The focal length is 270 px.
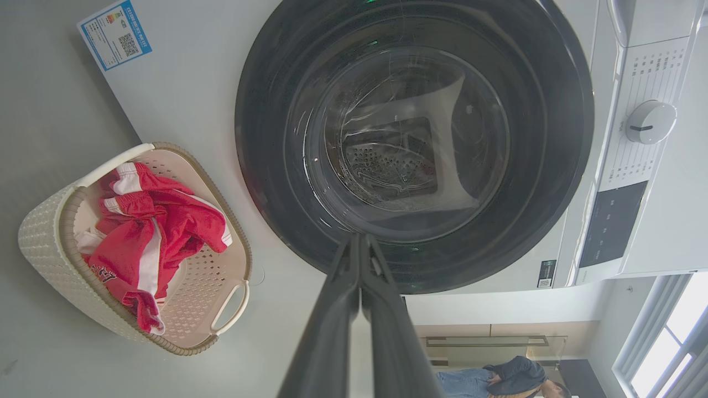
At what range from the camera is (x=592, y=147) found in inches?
14.45

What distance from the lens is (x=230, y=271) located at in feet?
1.357

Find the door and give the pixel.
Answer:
(415, 143)

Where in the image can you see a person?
(509, 375)
